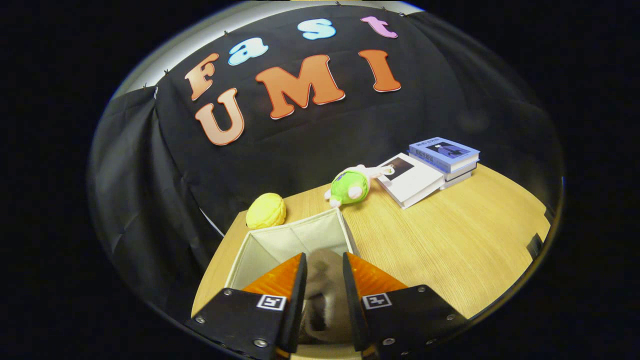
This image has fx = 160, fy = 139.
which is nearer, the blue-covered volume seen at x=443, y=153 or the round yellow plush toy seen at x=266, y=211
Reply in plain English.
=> The blue-covered volume.
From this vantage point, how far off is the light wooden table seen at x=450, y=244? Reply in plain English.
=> Around 0.256 m.
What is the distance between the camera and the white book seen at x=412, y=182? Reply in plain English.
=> 0.451 m.
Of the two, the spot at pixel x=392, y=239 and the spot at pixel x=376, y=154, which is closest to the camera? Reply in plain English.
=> The closer one is the spot at pixel x=392, y=239.
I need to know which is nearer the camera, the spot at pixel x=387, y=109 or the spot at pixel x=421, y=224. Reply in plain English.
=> That would be the spot at pixel x=421, y=224.
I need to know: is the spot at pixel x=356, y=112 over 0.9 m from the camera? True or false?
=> False.
